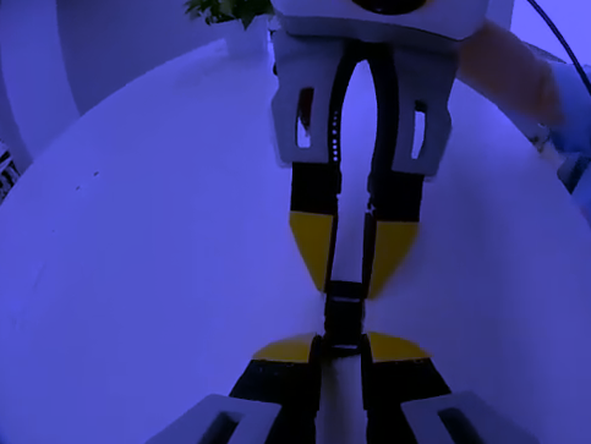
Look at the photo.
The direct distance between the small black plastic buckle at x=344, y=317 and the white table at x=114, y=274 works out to 6.7 in.
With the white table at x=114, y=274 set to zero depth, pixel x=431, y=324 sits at -1.8 in.
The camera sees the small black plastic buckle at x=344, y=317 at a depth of 4.8 in.
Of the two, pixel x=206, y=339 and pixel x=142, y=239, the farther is pixel x=142, y=239.
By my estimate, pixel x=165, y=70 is 30.4 in from the camera.
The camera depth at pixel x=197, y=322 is 5.3 in.
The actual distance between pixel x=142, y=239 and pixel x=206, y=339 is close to 4.2 in.
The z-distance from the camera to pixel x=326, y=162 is 4.3 in.
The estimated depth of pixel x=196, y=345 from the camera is 4.9 in.
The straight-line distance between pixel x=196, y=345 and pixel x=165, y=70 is 39.8 in.
